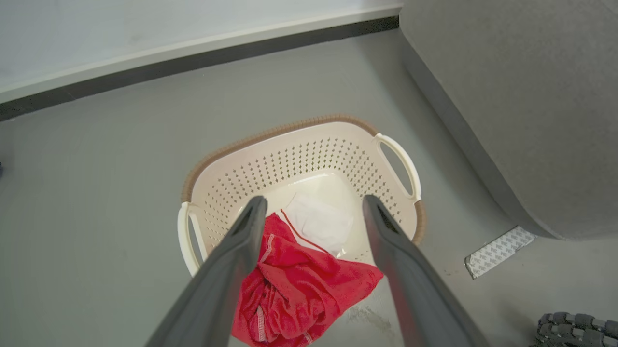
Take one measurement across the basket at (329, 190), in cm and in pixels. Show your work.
Real span ≈ 30.8 cm
Endpoints: (181, 200), (419, 185)
Apparent span = √((419 - 181)² + (200 - 185)²) = 238 px
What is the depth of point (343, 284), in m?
0.286
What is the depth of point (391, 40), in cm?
65.4
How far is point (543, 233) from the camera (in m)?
0.392
